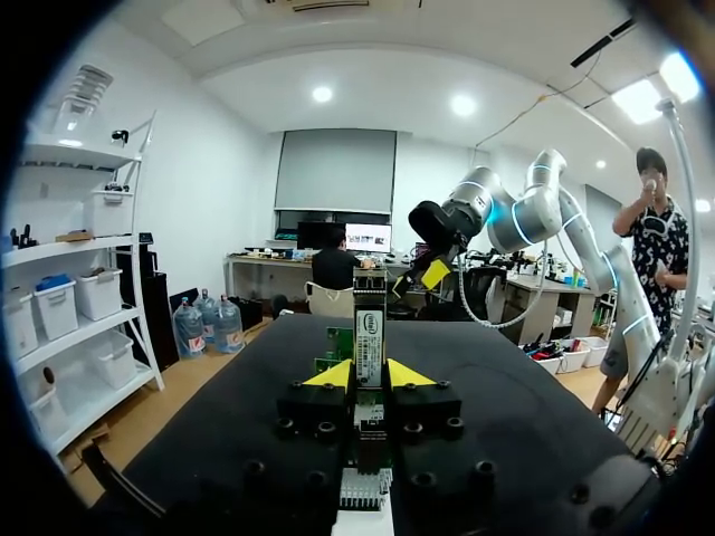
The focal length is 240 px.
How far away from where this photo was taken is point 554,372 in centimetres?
139.6

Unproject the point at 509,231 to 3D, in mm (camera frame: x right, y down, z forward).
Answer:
(297, -87, 425)

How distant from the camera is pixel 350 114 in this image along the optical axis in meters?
2.463

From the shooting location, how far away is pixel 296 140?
119.88 inches

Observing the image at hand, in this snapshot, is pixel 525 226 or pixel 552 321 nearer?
pixel 525 226

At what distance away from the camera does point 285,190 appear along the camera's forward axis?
317.3 cm

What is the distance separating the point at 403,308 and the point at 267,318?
161.5 centimetres

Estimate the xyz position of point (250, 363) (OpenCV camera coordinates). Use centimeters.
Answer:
(-23.6, 18.2, 40.6)

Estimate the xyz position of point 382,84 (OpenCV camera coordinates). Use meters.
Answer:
(0.142, -1.885, 1.786)

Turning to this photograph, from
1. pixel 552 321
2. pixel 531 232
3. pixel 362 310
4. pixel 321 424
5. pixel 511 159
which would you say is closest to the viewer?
pixel 321 424

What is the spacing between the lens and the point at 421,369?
445 mm

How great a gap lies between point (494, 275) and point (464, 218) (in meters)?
1.830

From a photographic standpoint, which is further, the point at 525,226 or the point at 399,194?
the point at 399,194

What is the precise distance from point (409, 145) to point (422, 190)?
0.689m

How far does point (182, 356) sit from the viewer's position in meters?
1.396

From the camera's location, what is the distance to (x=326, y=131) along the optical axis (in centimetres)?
297.7

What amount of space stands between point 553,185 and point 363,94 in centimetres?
239.7

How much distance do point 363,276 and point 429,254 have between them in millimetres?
338

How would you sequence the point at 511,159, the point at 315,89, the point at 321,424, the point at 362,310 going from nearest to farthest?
1. the point at 321,424
2. the point at 362,310
3. the point at 315,89
4. the point at 511,159

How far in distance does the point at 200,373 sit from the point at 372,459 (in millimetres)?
1818

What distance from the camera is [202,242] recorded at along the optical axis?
2035 mm

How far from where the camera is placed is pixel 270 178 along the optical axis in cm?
310.7

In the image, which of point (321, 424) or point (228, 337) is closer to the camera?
point (321, 424)
